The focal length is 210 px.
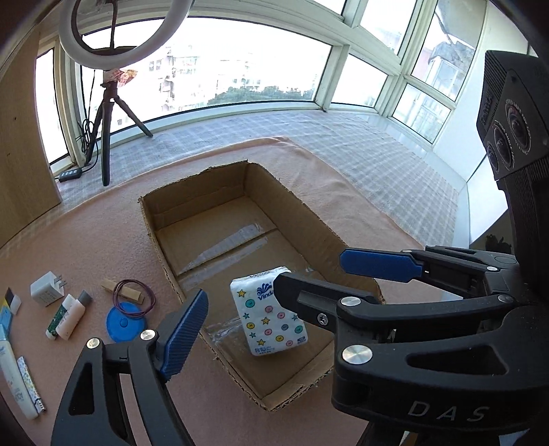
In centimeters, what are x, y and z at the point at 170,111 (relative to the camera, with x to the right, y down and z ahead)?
(-29.0, -33.5, 45.5)

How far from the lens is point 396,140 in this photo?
0.83 meters

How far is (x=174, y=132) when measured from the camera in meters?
0.44

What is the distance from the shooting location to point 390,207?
424 millimetres

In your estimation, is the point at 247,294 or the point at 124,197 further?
the point at 124,197

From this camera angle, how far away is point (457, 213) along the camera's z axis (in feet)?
1.77

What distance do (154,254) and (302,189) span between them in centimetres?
27.0

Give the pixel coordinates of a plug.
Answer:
[46, 288]

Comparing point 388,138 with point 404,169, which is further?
point 388,138

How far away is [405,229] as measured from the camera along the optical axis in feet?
1.27

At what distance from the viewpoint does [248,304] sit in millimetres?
156

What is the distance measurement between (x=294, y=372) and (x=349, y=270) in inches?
5.12

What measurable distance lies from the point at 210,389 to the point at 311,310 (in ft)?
0.55

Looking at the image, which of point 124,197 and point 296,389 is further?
point 124,197

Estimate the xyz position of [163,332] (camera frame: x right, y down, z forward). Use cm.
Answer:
(-4.7, 4.1, 7.2)

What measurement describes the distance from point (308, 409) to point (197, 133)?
0.57m

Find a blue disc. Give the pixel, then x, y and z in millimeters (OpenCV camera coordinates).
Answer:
[126,321], at (-158, 92, 168)

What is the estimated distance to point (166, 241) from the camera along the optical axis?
0.25 m

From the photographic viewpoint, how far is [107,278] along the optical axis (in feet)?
0.62
